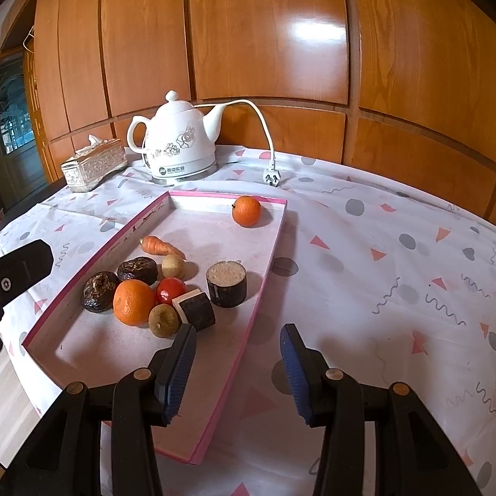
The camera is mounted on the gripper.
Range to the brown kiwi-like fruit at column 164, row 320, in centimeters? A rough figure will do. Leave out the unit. 17
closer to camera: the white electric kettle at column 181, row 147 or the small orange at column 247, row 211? small orange
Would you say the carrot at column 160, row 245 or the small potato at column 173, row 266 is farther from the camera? carrot
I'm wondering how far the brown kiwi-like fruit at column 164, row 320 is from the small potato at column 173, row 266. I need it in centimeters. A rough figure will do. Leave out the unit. 6
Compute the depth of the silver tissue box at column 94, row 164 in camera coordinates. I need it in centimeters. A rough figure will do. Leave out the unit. 49
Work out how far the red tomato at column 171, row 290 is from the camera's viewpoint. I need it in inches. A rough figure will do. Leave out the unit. 8
